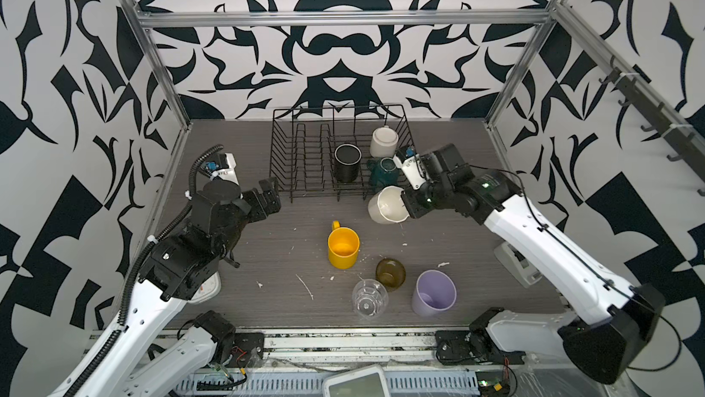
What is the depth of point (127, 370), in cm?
42.0
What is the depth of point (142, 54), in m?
1.021
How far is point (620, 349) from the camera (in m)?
0.384
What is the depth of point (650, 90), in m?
0.662
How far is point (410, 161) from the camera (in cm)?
68.6
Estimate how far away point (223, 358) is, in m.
0.681
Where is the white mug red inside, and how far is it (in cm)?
(384, 140), 104.3 cm
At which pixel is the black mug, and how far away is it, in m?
(346, 167), 0.977 m
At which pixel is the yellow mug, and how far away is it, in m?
(344, 242), 0.897 m
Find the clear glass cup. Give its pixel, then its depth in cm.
(370, 299), 82.3 cm
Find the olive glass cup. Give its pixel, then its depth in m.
(392, 274), 0.856 m
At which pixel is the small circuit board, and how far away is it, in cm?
(494, 386), 71.4 cm
